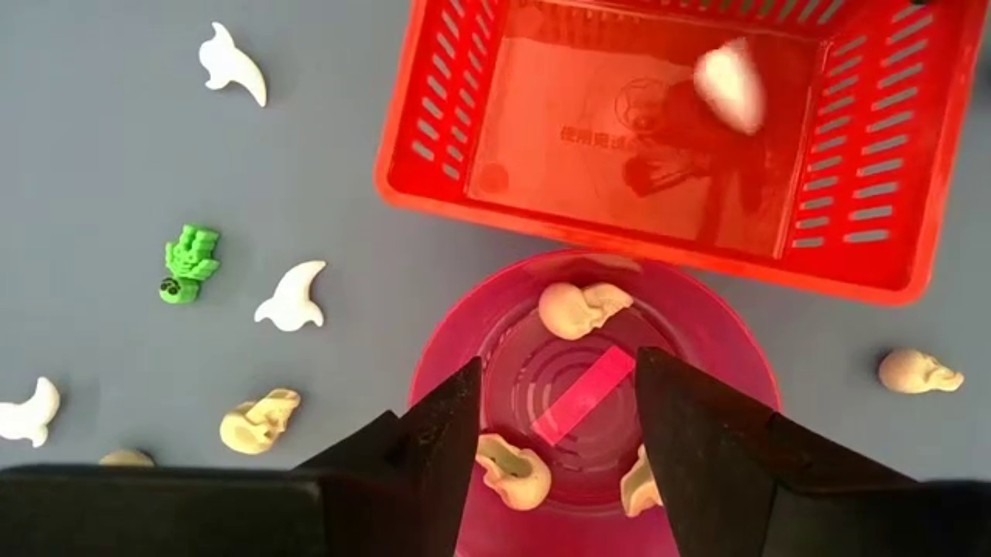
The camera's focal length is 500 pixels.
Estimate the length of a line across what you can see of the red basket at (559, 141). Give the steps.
Physical size ≈ 15.4 cm
Edge pixels: (405, 48), (952, 156)
Size in the image = √((952 − 405)² + (156 − 48)²) = 558 px
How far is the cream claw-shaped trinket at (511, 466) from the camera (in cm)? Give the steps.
Physical size ≈ 2.0 cm
Edge pixels: (491, 487), (529, 450)
Size in the image = √((529 − 491)² + (487 − 450)²) = 53 px
Distance from the camera = focal length × physical size ÷ size in the image = 500 × 2.0 ÷ 53 = 18.9 cm
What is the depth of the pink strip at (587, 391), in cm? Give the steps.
Physical size ≈ 4.7 cm
Edge pixels: (541, 436), (626, 355)
Size in the image = √((626 − 541)² + (436 − 355)²) = 117 px
Distance from the camera = focal length × physical size ÷ size in the image = 500 × 4.7 ÷ 117 = 20.1 cm
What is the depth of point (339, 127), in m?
0.212
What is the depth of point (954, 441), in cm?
18.5
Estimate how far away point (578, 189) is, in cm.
19.9
